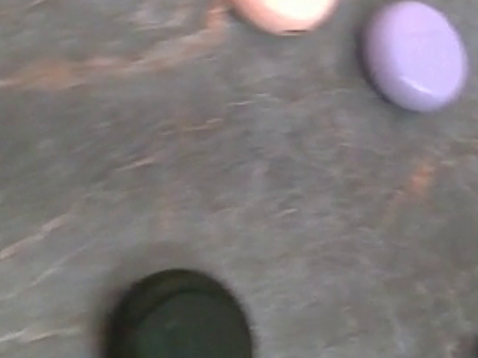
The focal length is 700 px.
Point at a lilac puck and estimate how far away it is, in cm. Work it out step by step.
Pixel: (411, 46)
Edges: (416, 2), (416, 110)
Size in pixels = 110 - 2 = 108 px
Real size ~ 4.7 cm
Distance = focal length * real size / size in pixels = 700 * 4.7 / 108 = 30.5 cm
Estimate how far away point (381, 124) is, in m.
0.300
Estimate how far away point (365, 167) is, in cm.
28.9
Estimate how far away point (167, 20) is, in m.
0.262
